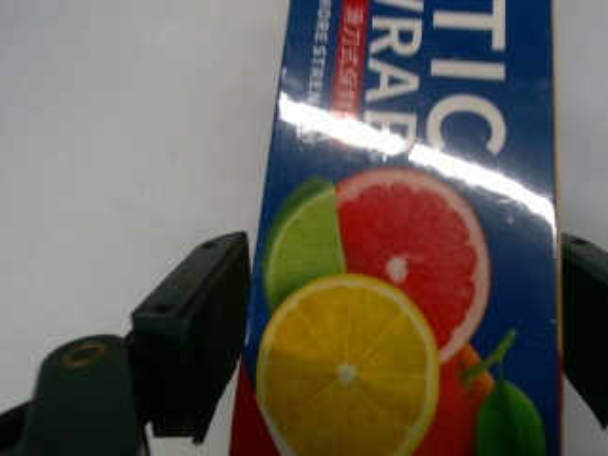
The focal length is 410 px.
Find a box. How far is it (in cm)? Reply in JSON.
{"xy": [401, 358], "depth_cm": 6.7}
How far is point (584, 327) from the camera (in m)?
0.08
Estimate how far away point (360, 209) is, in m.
0.07
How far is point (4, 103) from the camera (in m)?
0.13
